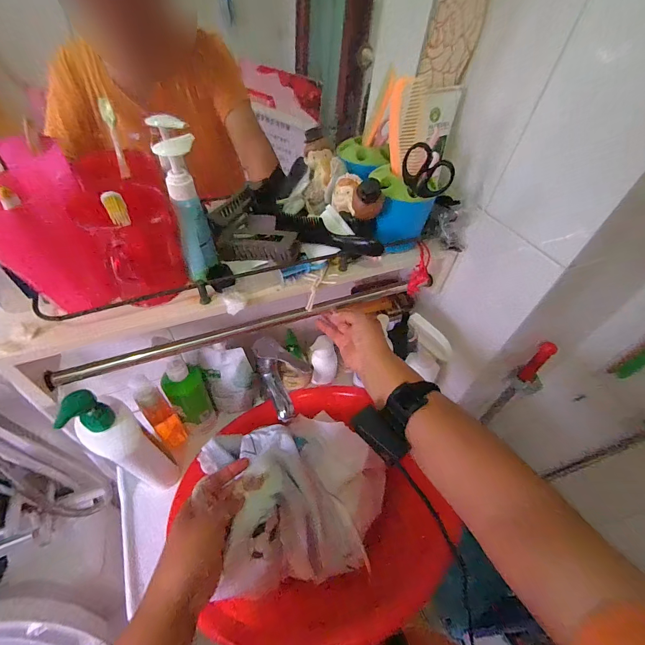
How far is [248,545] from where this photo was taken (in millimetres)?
364

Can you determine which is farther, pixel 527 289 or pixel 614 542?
pixel 614 542

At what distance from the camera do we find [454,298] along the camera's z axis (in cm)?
55.1

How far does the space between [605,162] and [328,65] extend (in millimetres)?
1204

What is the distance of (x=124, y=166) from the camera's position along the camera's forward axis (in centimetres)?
39.1

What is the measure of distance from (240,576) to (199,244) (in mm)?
371

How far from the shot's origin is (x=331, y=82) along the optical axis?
3.981 feet

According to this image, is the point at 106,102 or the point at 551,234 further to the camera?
the point at 106,102

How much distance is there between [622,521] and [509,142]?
2.642ft

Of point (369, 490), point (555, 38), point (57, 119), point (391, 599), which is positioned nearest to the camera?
point (555, 38)

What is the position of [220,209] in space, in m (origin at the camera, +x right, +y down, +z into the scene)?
(-0.142, -0.157, 0.452)

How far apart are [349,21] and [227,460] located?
120.0cm

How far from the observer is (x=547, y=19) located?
0.333m

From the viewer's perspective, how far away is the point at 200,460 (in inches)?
20.95

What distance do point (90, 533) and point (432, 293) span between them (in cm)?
86.9

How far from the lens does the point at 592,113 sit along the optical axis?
0.325m

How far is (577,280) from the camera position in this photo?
658 millimetres

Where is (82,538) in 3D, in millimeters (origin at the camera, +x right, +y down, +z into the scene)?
(-512, 460, 691)

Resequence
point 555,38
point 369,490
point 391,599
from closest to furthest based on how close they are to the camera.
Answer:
1. point 555,38
2. point 391,599
3. point 369,490

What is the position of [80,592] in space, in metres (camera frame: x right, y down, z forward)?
(-0.501, 0.560, 0.673)

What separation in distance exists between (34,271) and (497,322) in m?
0.576

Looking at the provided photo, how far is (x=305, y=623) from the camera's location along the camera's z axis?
42.9cm
